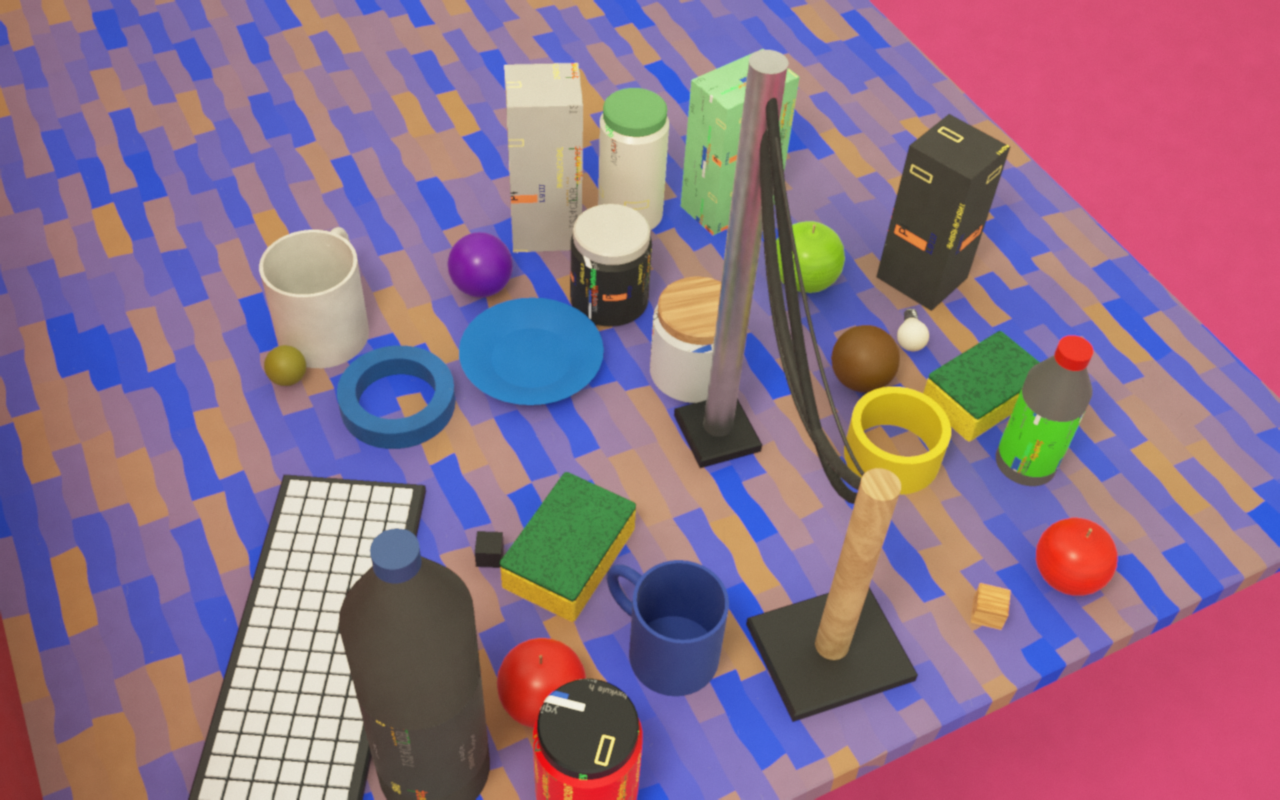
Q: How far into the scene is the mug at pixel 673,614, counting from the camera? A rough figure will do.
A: 1.1 meters
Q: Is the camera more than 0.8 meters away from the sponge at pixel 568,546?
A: yes
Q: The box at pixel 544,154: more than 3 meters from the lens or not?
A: no
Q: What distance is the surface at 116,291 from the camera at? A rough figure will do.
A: 1.4 meters
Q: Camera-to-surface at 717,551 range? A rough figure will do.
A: 1.2 meters
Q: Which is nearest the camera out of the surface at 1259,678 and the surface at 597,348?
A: the surface at 597,348
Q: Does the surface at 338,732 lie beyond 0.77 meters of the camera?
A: yes
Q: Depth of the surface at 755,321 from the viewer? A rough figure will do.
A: 1.4 meters
